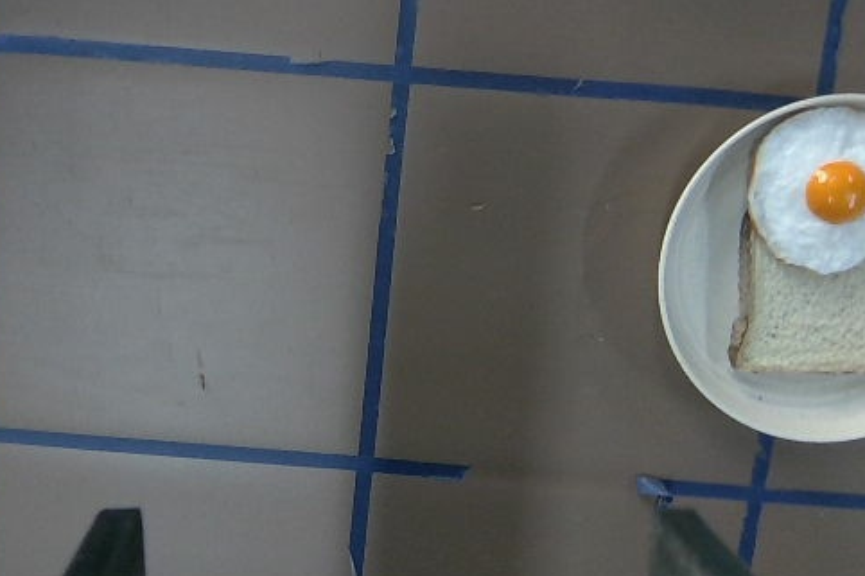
The approach-axis offset between the TCP and the bread is 310 mm.
The bread lies to the gripper's right.
